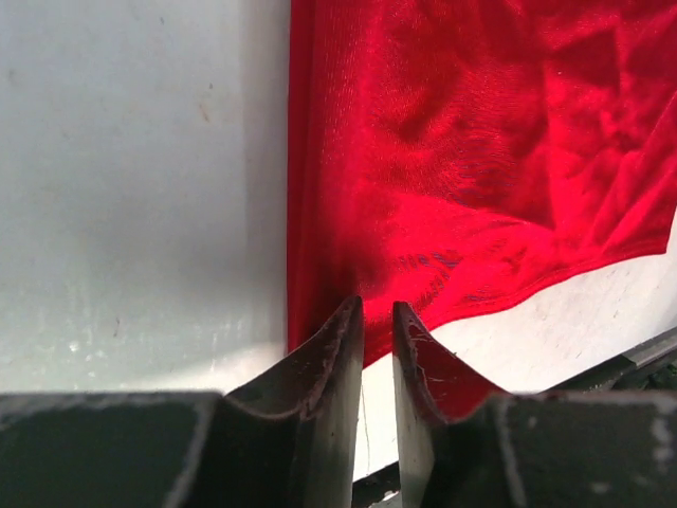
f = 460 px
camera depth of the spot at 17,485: 1.3 inches
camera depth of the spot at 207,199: 4.3 inches
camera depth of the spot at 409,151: 5.1 inches
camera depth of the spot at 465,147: 5.5 inches
